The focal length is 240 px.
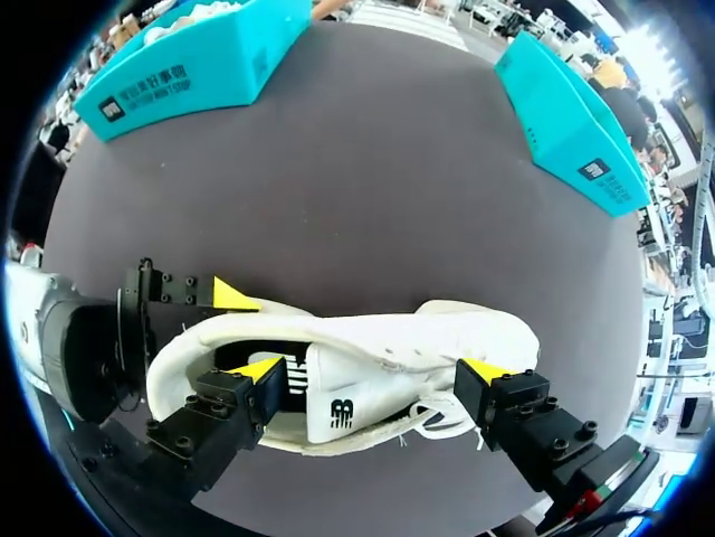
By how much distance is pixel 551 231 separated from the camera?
0.263m

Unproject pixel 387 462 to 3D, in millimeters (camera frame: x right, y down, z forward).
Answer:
(14, 189, 182)

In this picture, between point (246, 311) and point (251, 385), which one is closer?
point (251, 385)

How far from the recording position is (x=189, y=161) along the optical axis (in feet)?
0.598

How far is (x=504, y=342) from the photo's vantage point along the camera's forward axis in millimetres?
152

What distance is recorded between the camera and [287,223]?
0.197 metres

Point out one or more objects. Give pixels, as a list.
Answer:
- white shoe (447, 330)
- teal shoebox (189, 67)

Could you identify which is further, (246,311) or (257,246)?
(257,246)

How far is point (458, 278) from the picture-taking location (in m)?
0.221

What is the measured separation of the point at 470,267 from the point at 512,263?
0.063 m

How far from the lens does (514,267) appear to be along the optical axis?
238 mm

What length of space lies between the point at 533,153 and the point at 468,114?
0.124 metres

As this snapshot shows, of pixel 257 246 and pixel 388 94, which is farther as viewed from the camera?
pixel 388 94

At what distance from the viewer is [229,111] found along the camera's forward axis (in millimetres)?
198

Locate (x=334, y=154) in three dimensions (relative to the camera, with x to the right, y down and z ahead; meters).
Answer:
(-0.039, -0.122, 0.214)

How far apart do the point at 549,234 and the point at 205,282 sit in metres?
0.388

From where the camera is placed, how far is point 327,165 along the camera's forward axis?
21.1cm

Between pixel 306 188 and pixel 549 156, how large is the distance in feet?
1.139
